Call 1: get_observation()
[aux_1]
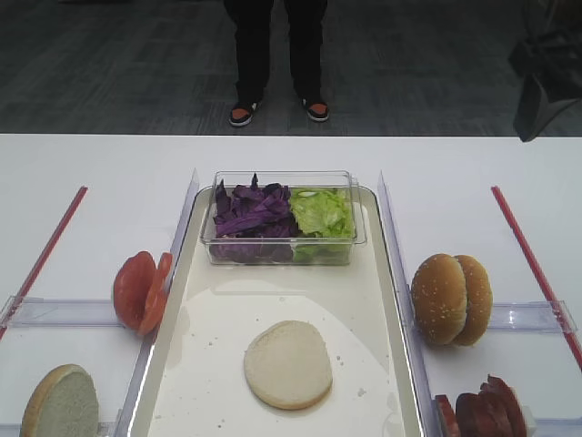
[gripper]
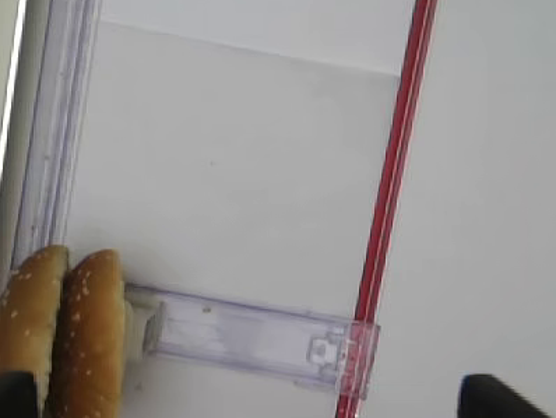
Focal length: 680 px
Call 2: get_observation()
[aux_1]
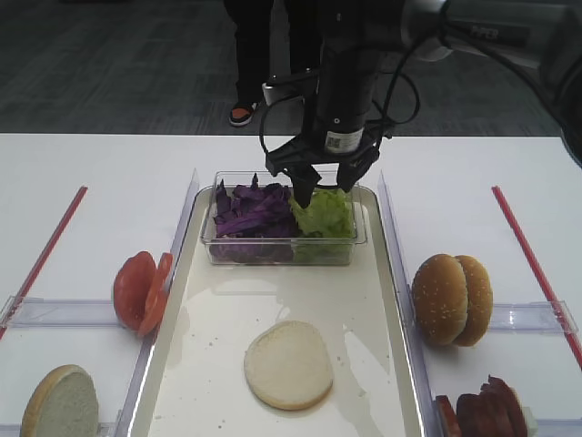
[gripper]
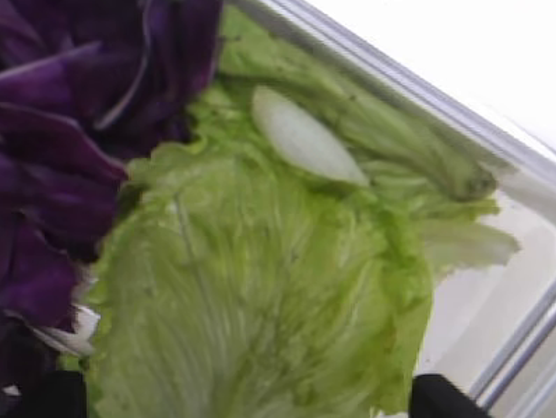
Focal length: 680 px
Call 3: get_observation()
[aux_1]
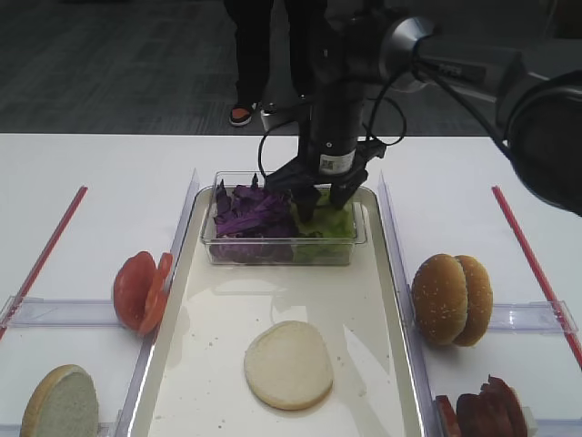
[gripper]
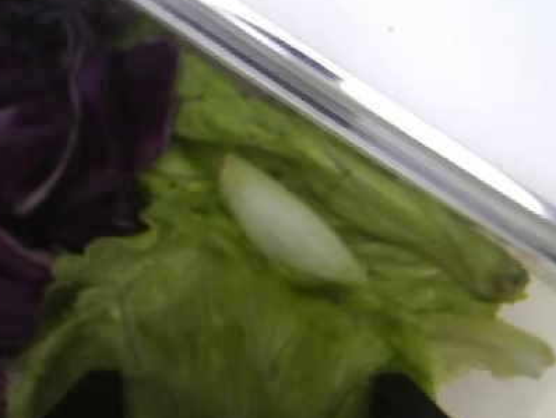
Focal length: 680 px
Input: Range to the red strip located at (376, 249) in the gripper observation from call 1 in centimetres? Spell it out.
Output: thirty-five centimetres
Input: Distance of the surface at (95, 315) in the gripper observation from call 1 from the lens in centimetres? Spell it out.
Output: twenty-six centimetres
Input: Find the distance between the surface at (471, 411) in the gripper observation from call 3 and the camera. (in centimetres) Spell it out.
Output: sixteen centimetres
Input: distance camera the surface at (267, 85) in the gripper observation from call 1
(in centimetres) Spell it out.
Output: thirty-four centimetres
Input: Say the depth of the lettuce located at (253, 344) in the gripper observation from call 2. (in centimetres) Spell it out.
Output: fifteen centimetres
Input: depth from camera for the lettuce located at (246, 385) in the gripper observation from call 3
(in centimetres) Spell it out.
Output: twelve centimetres
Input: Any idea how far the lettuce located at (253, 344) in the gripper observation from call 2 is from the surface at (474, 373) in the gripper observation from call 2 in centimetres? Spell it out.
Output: seven centimetres
